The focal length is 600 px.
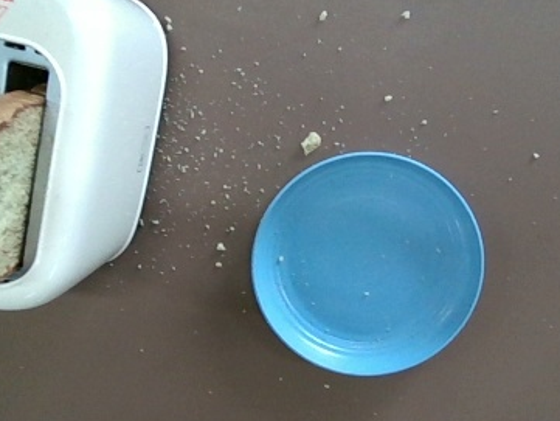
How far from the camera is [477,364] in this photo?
548 millimetres

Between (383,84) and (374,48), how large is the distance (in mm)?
30

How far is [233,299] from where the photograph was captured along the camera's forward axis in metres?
0.547

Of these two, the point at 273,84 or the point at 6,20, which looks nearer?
the point at 6,20

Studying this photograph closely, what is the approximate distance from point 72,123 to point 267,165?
197 mm

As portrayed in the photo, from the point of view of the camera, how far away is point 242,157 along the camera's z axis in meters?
0.522

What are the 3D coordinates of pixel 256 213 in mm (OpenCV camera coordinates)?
(-20, 3, 531)

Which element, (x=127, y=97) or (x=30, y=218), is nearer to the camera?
(x=30, y=218)

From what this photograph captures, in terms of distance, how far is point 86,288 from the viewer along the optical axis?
55.1 cm

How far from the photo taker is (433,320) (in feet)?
1.734

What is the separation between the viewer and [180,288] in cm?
54.7

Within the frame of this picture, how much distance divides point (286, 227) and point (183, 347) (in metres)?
0.151

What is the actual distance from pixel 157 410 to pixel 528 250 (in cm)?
37.3

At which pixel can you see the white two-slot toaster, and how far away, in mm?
(92, 103), 366 mm

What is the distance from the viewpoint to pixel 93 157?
0.378 meters

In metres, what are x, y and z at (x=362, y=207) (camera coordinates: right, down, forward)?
(0.071, -0.003, 0.519)

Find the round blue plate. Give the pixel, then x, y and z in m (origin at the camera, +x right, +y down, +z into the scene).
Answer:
[368, 263], at (0.078, 0.047, 0.530)

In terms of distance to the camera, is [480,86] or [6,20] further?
[480,86]

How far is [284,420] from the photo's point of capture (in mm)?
567
